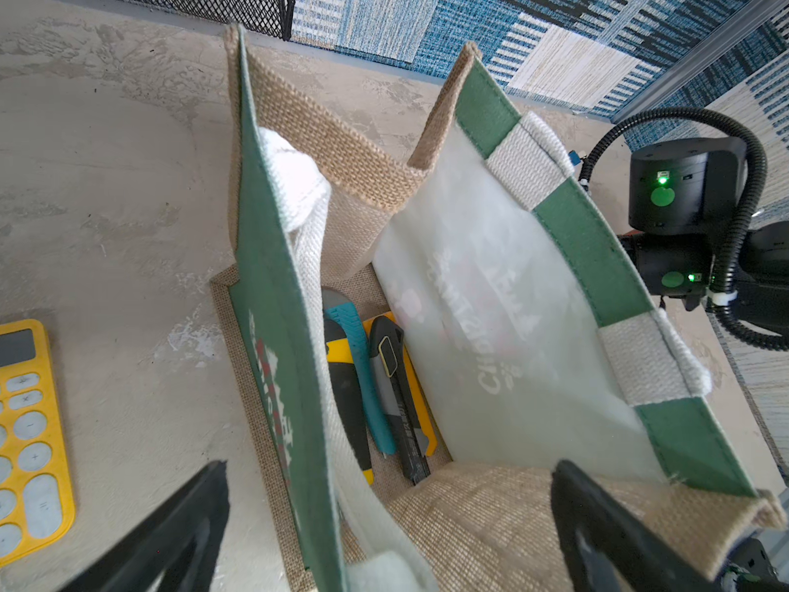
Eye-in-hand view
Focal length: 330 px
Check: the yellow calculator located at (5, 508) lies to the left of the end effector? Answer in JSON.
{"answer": true}
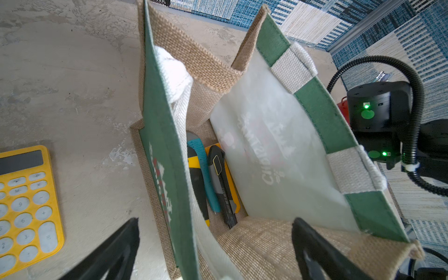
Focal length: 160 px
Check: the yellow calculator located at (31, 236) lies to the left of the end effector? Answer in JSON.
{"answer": true}
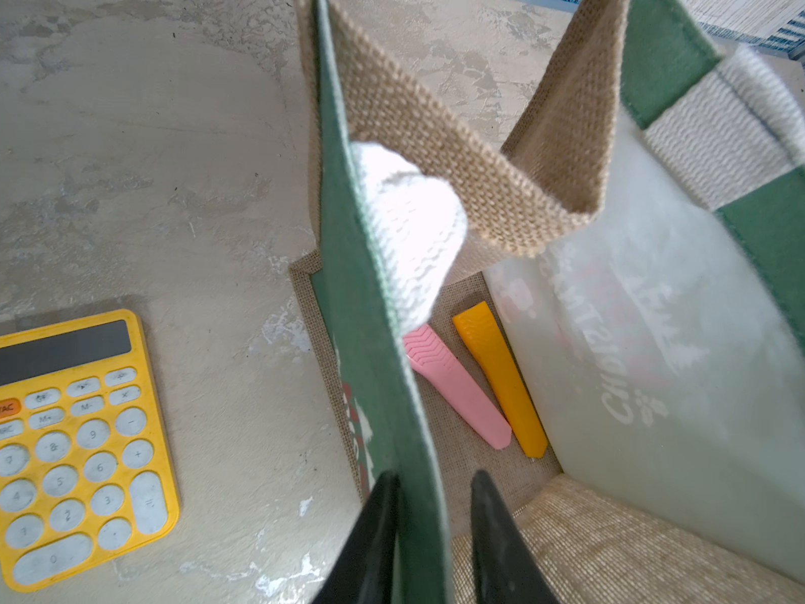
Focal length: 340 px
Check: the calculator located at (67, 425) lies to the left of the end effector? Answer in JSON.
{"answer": true}
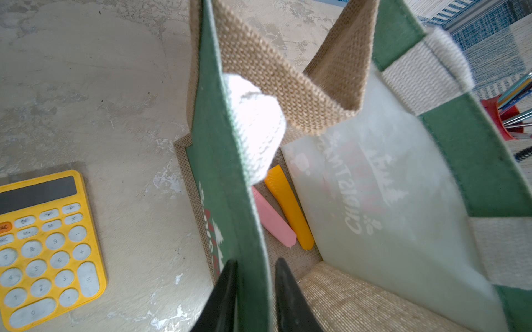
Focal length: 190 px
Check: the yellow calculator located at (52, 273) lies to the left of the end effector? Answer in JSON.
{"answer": true}
